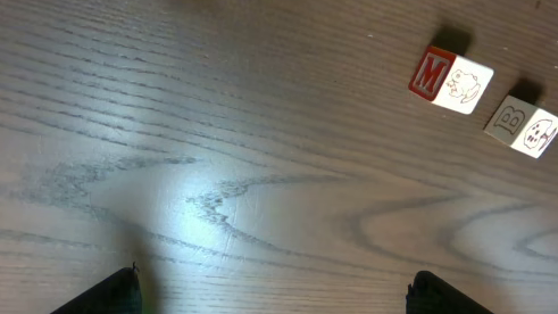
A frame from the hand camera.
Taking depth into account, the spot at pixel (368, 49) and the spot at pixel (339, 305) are twenty-three centimetres apart.
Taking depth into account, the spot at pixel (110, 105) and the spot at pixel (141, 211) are seven centimetres apart.
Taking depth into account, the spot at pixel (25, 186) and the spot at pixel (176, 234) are ten centimetres apart.
